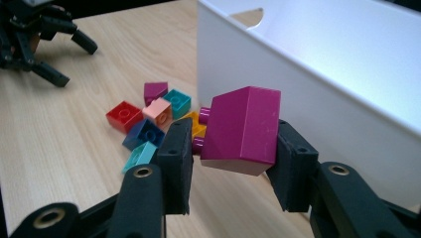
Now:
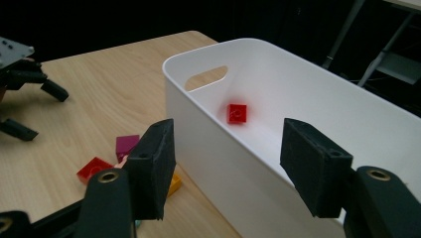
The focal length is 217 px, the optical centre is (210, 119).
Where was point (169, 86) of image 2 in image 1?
[202, 14]
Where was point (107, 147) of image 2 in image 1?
[135, 95]
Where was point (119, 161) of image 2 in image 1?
[147, 104]
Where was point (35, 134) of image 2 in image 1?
[66, 80]
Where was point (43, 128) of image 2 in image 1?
[74, 77]
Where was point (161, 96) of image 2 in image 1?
[189, 52]
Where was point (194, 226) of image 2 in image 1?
[223, 172]
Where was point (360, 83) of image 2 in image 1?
hidden
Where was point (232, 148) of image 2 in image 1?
[275, 68]
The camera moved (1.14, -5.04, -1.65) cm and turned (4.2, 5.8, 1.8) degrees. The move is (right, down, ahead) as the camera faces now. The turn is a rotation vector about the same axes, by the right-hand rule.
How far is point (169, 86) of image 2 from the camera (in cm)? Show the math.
Same point in image 1: (202, 14)
Lens distortion: small
Corrected for the turn = (202, 14) rotated by (-4.2, -5.8, -1.8) degrees = (177, 33)
Disparity in y = 33 - 86 = -53 px
Pixels from centre = 33 - 119 = -86 px
Depth = (focal length × move down - pixels from centre × move ahead) / disparity = (217 × (-5.04) - (-86) × (-1.65)) / (-53) = (-1093.68 - 141.9) / (-53) = -1235.58 / (-53) = 23.3 cm
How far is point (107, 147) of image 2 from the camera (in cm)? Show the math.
Same point in image 1: (135, 95)
Lens distortion: small
Corrected for the turn = (135, 95) rotated by (-4.2, -5.8, -1.8) degrees = (109, 113)
Disparity in y = 113 - 147 = -34 px
Pixels from centre = 113 - 119 = -6 px
Depth = (focal length × move down - pixels from centre × move ahead) / disparity = (217 × (-5.04) - (-6) × (-1.65)) / (-34) = (-1093.68 - 9.9) / (-34) = -1103.58 / (-34) = 32.5 cm
